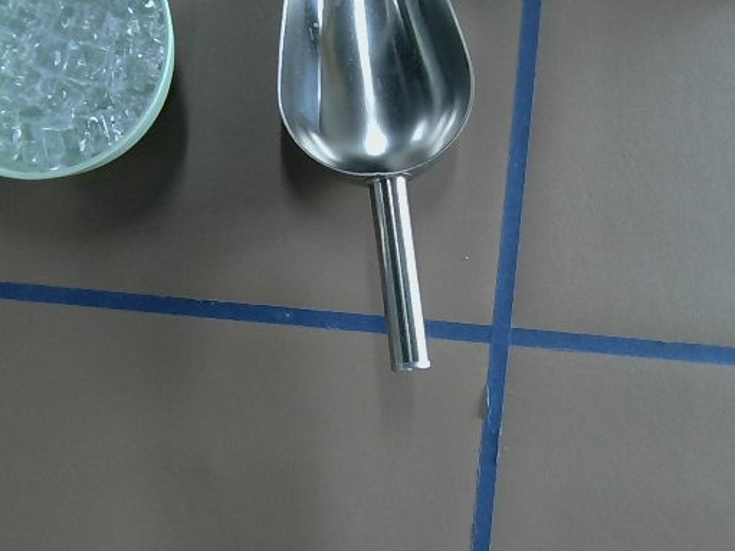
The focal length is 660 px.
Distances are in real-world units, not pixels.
[request] Any idea how far the spot at <368, 243> is from the spot at <417, 101>?
[reply] about 3.2 in
[request] Any idea how far the spot at <381, 74> is from the spot at <694, 390>?
[reply] about 9.5 in
[request] Any idea how far the spot at <660, 297> is from the spot at <29, 383>?
[reply] about 14.0 in
[request] What is the depth value of the spot at <694, 390>?
[reply] about 14.7 in
[request] please estimate depth for the spot at <417, 101>
[reply] about 13.7 in
[request] Along the viewing direction, how far away is the spot at <531, 41>?
[reply] about 14.8 in
[request] What's the distance from my viewpoint to the spot at <368, 243>?
[reply] about 14.7 in
[request] Give the depth of the spot at <381, 74> relative to the camera.
[reply] about 13.8 in
